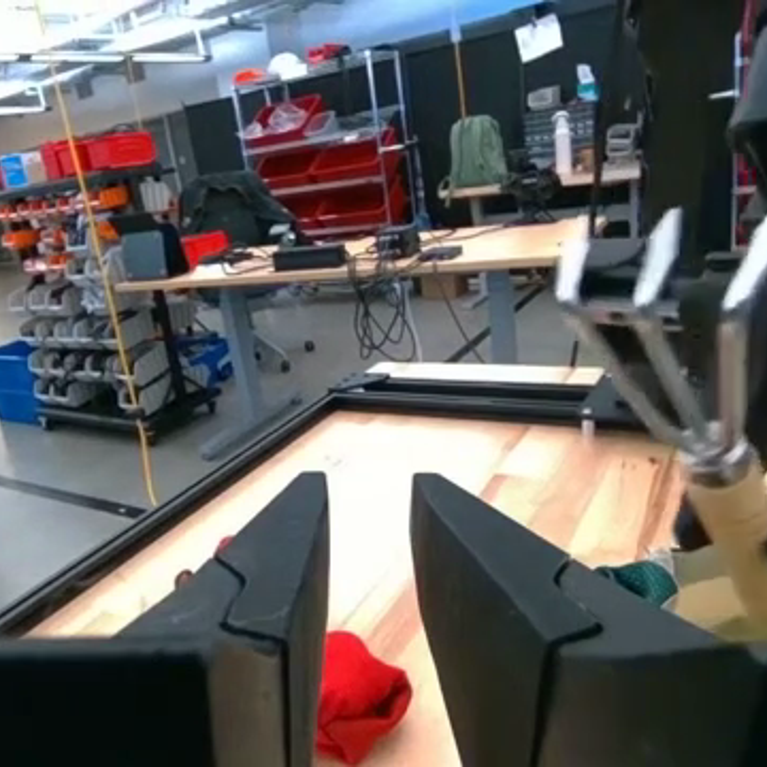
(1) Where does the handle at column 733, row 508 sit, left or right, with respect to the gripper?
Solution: right
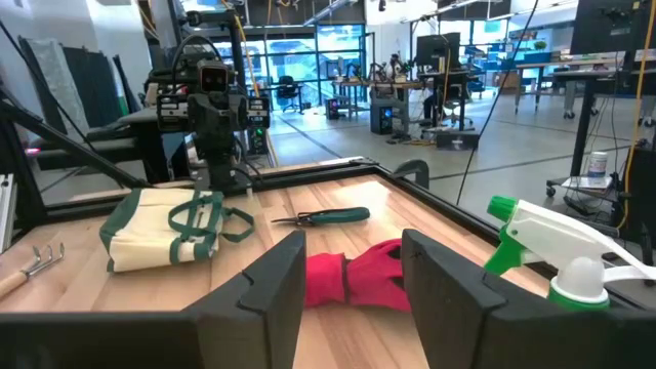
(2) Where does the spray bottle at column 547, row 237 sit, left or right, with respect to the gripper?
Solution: right
